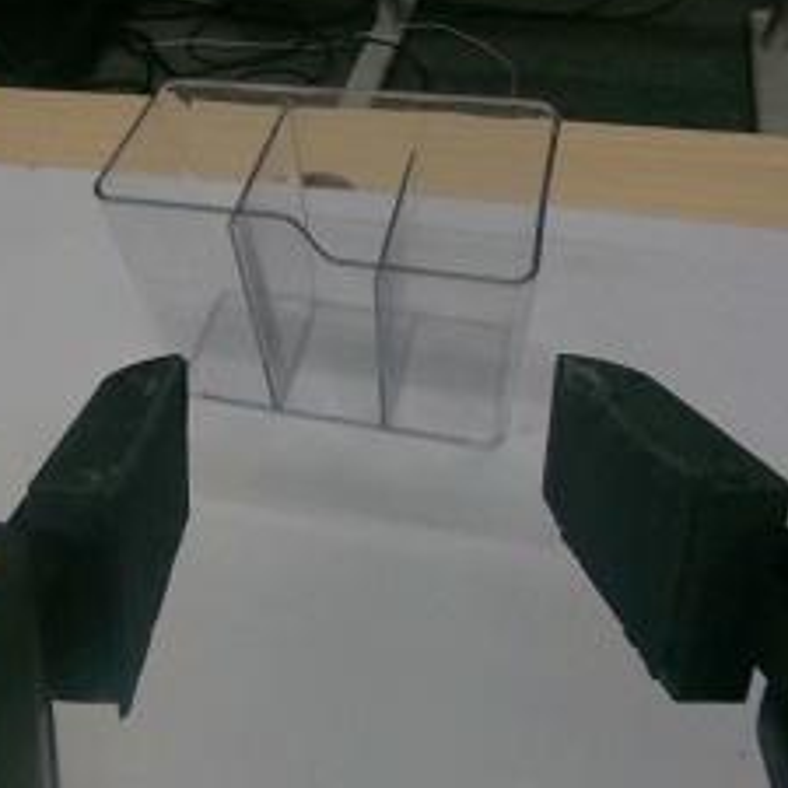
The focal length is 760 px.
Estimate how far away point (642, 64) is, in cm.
149.1
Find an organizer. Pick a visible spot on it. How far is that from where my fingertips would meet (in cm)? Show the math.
Where the fingertips would meet: pixel (359, 411), depth ≈ 11.2 cm
Organizer: pixel (323, 215), depth ≈ 28.1 cm
Ahead = object depth - fingertip depth = 28.1 - 11.2 = 16.9 cm
Right of the fingertips ≈ 0.0 cm
Down from the fingertips ≈ -6.2 cm
Total distance = √(ahead² + right² + down²) = √(16.9² + 0.0² + (-6.2)²) = 18.0 cm
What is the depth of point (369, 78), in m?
1.50
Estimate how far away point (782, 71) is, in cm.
137.7
